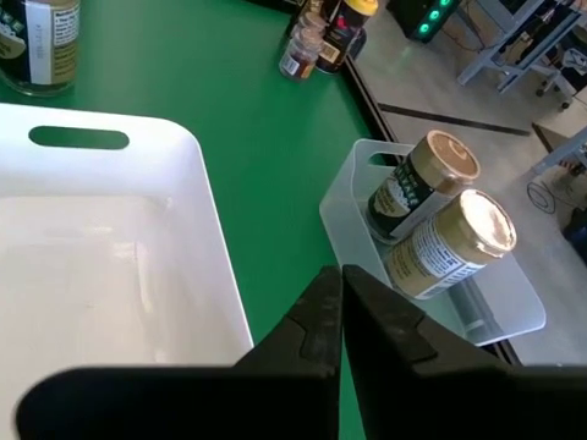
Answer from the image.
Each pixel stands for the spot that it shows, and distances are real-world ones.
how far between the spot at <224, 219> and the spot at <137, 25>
about 26.2 centimeters
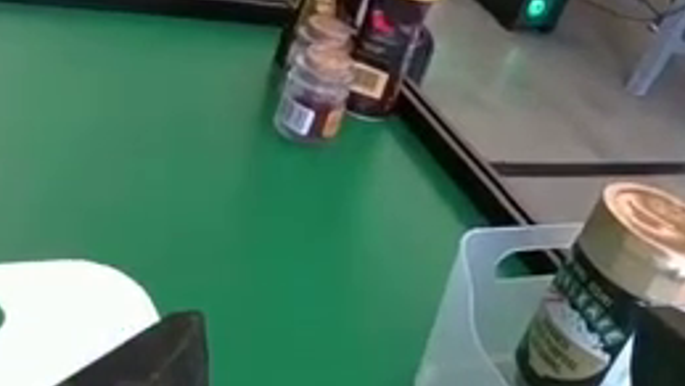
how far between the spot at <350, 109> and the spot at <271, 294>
about 21.3 centimeters
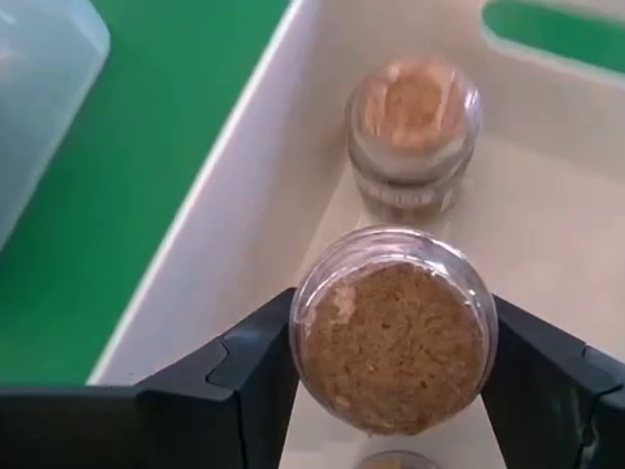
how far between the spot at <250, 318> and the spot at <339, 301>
about 2.3 centimeters
